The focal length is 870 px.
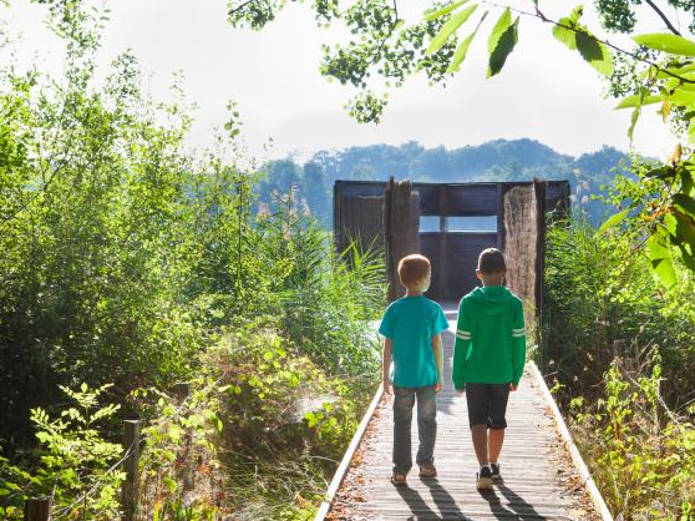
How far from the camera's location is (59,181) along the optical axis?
9127mm

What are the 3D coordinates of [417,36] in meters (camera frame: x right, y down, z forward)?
(0.94, -2.98, 11.61)

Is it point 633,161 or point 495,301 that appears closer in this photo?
point 495,301

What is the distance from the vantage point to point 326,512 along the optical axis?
5.37m

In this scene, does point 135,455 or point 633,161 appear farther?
point 633,161

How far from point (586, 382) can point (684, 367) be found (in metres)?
1.22

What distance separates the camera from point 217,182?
13.5 m

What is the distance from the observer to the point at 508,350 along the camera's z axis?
220 inches

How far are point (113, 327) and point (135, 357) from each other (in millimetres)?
363

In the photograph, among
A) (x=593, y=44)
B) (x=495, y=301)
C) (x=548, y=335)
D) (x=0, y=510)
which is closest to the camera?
(x=593, y=44)

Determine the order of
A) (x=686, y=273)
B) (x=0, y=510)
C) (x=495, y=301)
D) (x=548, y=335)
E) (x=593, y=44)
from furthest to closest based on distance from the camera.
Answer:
(x=548, y=335)
(x=686, y=273)
(x=495, y=301)
(x=0, y=510)
(x=593, y=44)

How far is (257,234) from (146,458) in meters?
6.47

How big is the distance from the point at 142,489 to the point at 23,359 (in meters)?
2.66

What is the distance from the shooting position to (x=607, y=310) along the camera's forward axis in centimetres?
1125

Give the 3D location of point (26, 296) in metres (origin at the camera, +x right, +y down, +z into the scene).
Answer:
(-3.03, 0.34, 8.20)

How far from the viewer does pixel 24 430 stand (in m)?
8.31

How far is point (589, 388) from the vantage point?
10.7 meters

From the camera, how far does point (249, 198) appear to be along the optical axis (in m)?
12.7

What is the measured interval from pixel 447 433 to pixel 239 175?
6445mm

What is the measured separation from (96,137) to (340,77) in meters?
3.77

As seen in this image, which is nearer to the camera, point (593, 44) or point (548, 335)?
point (593, 44)

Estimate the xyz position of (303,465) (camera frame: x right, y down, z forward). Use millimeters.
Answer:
(-391, 1813, 7689)

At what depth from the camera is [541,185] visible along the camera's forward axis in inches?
414
